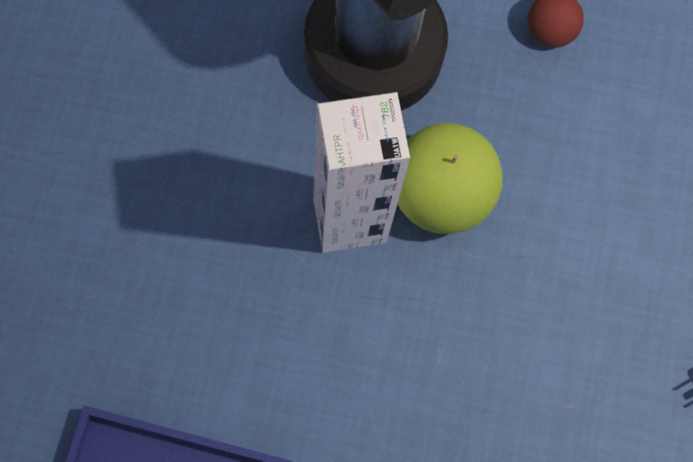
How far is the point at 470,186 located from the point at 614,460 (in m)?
0.205

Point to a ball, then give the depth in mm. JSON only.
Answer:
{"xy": [555, 22], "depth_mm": 784}

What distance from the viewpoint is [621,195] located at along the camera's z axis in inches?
31.10

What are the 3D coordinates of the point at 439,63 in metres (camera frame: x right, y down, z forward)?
(0.064, -0.116, 0.777)

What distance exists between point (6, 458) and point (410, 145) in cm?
33.1

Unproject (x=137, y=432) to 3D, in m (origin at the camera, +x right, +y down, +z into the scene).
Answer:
(-0.136, 0.131, 0.729)

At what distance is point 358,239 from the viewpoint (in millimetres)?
751

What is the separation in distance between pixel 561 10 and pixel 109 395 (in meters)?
0.405

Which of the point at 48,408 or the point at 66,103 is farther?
the point at 66,103

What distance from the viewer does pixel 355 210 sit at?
0.684m

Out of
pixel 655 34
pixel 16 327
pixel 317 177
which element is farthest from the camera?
pixel 655 34

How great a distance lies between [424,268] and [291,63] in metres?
0.177

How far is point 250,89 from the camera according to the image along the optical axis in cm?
80.1

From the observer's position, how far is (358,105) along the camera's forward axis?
61.1 centimetres

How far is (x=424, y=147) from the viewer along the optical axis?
0.727 meters

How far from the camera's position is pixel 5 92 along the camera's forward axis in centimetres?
79.3

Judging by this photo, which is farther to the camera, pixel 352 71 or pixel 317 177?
pixel 352 71

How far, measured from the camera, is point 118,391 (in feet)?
2.425
